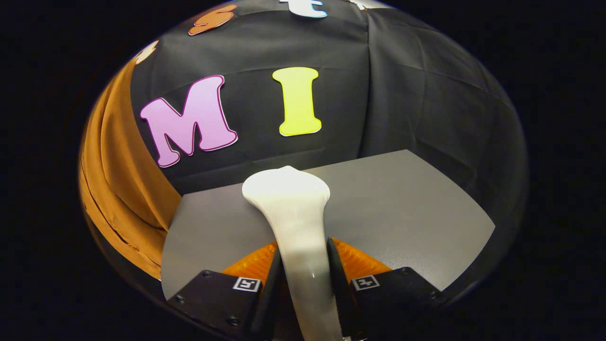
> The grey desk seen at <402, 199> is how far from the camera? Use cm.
20.4
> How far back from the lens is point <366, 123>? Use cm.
68.8
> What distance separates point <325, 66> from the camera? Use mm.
456
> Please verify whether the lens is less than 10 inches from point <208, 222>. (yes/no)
yes
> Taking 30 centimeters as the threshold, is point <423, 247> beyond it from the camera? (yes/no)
no
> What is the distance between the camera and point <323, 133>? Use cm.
64.5
